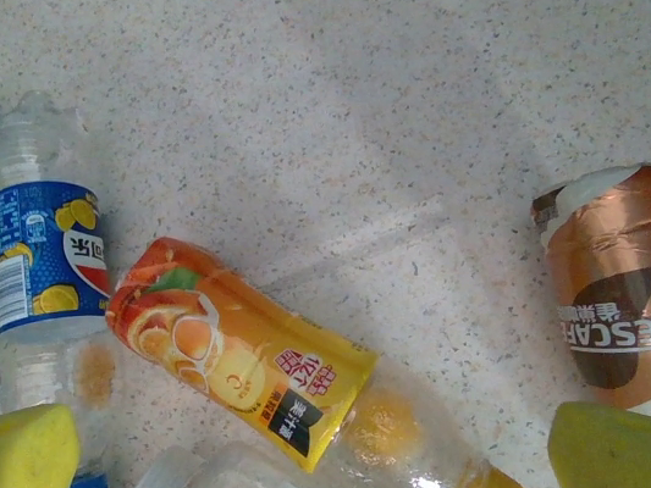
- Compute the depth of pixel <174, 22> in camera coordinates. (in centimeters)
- Around 33.6 centimeters.
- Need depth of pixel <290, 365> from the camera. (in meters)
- I'd say 0.206 meters.
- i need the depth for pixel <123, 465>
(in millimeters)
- Its depth is about 260 millimeters.
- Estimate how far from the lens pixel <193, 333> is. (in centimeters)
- I'd estimate 21.3 centimeters.
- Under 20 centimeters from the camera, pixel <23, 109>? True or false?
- false
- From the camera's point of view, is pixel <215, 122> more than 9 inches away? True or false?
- true
